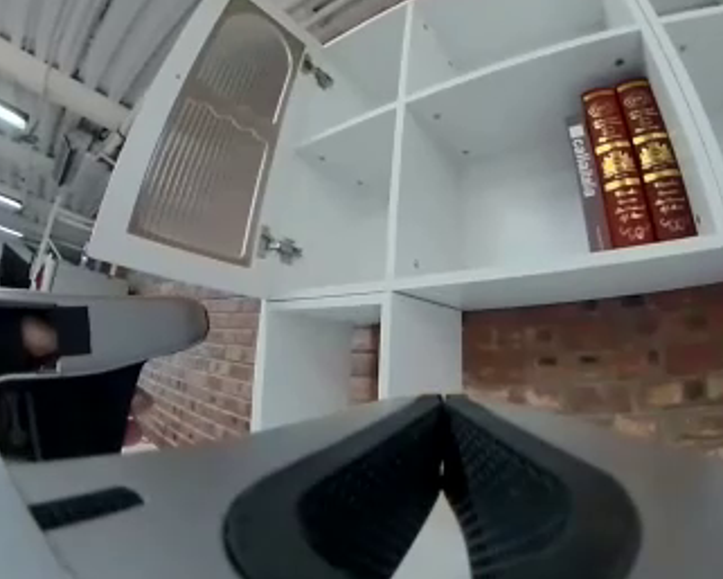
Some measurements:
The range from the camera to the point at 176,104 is 51.1 cm.
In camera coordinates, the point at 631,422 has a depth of 46.1 cm.
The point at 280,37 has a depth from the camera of 66.1 cm.
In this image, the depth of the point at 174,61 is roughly 49.9 cm.
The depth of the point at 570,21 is 51.4 cm.
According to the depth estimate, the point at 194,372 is 145.1 cm from the camera.
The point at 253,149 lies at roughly 62.4 cm from the camera.
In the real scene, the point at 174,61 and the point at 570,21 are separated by 81.8 cm, point to point.
